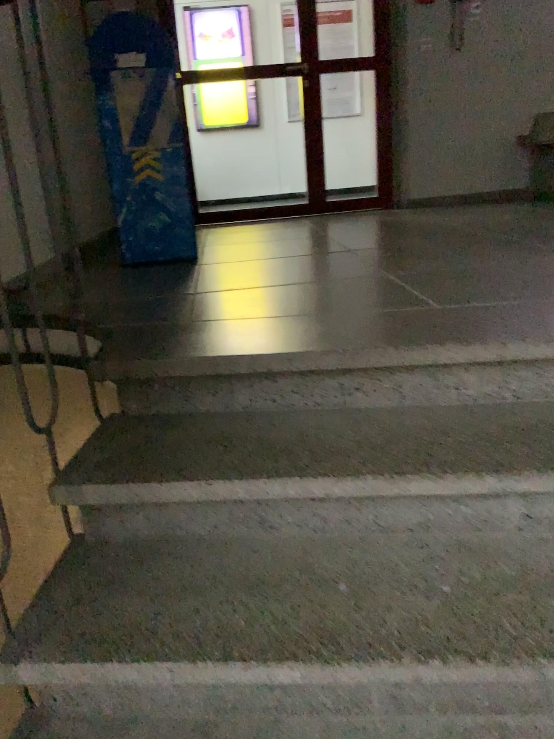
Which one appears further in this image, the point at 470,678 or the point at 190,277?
the point at 190,277

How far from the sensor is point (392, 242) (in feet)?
9.92

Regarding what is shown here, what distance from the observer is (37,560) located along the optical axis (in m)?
1.29

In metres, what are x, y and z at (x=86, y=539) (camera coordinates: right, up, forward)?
(-0.42, -0.40, 1.36)

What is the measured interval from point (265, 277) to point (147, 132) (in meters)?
0.97

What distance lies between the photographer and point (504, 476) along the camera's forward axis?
1.20 meters

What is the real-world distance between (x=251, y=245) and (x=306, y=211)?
60.6 inches

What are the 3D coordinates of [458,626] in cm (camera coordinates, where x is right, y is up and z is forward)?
(31, -45, 104)

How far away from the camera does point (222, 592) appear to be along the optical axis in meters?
1.16

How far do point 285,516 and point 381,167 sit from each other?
391cm

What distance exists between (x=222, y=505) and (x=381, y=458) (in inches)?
14.0

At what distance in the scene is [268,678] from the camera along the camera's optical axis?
105cm

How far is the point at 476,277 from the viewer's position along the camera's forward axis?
6.93 ft

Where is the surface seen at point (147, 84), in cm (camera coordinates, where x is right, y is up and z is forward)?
(-57, 124, 273)

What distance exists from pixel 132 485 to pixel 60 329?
37.8 inches

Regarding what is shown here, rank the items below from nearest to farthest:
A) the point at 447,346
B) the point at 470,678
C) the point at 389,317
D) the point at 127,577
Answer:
the point at 470,678, the point at 127,577, the point at 447,346, the point at 389,317

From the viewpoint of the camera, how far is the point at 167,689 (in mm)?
1086

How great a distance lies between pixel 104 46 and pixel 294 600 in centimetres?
252

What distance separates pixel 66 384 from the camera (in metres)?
2.95

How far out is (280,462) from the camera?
4.29 ft

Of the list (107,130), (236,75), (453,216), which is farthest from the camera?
(236,75)

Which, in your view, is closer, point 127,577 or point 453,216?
point 127,577

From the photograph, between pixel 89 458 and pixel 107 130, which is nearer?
pixel 89 458
